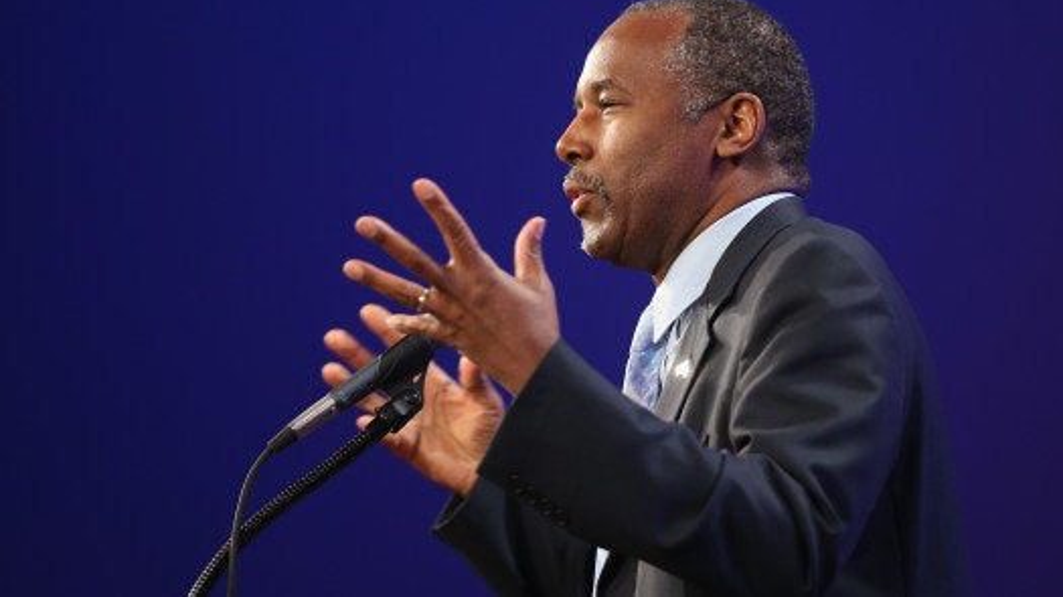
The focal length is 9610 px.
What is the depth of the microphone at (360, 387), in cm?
691.1
